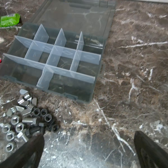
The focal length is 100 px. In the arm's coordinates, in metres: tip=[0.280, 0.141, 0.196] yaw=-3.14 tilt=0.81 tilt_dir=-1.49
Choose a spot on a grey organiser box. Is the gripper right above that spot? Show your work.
Grey organiser box: pixel (57, 68)
Spot straight below the gripper: (94, 125)
Offset right in the picture ~ -0.099 m
Offset up in the picture ~ 0.141 m
Picture right, in the arm's axes = (cos(yaw), sin(yaw)) = (cos(-3.14), sin(-3.14)) = (-1.000, -0.002)
Picture up, in the arm's axes = (-sin(yaw), cos(yaw)) = (0.002, -1.000)
Move = offset right * picture right + offset up * picture up = -0.099 * (-1.000, -0.002) + 0.141 * (0.002, -1.000) = (0.099, -0.141) m
Target = tip + move = (0.280, 0.141) + (0.099, -0.141) = (0.379, 0.000) m
Distance to move = sqrt(0.099**2 + (-0.141)**2) = 0.172 m
Lined up (within 0.02 m)? 0.172 >= 0.02, so no
